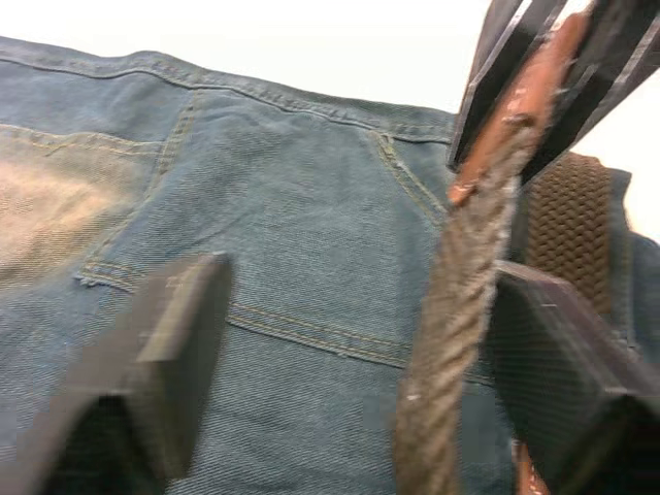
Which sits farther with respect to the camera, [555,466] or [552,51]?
[552,51]

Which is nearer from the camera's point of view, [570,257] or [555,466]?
[555,466]

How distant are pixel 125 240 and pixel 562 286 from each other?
0.654ft

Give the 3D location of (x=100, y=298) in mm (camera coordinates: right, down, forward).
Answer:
(-107, 24, 188)

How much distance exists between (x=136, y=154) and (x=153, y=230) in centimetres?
6.3

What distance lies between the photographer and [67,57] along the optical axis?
0.29 m

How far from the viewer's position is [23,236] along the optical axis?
7.99 inches

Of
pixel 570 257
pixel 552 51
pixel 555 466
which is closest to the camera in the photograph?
pixel 555 466

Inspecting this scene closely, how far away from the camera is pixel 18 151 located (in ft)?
0.79

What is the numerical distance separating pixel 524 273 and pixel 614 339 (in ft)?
0.06

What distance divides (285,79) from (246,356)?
0.20 m

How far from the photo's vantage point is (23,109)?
261mm

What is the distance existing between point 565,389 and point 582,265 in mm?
139

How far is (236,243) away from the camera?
21.3 centimetres

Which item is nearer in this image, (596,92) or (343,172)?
(596,92)

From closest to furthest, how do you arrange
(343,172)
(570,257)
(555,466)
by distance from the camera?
(555,466) → (570,257) → (343,172)

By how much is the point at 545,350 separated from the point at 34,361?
7.72 inches

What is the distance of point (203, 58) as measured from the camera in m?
0.30

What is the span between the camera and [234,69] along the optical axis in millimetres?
298

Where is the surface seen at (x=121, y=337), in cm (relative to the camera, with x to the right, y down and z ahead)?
(-3.2, 1.4, 6.1)

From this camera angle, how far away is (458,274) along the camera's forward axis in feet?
0.27

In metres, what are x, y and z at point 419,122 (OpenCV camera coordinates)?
(0.059, -0.082, 0.267)

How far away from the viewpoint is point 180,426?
0.06 meters
